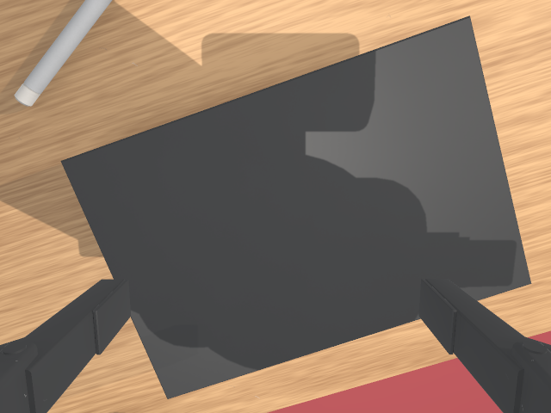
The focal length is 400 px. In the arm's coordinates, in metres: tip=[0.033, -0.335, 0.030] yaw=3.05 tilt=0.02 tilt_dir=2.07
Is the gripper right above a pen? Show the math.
Pen: pixel (60, 51)
Where the gripper would land: (273, 260)
Offset right in the image ≈ -0.107 m
Offset up in the image ≈ 0.096 m
Image right, in the arm's axes = (cos(yaw), sin(yaw)) = (cos(3.05), sin(3.05)) = (-0.996, 0.091)
Image up, in the arm's axes = (-sin(yaw), cos(yaw)) = (-0.091, -0.996)
Move = offset right × image right + offset up × image up = -0.107 × (-0.996, 0.091) + 0.096 × (-0.091, -0.996) = (0.098, -0.105) m
Target = tip + move = (0.033, -0.335) + (0.098, -0.105) = (0.131, -0.440) m
Distance to move = √(0.098² + (-0.105)²) = 0.144 m
Lined up (within 0.02 m)? 0.144 ≥ 0.02, so no
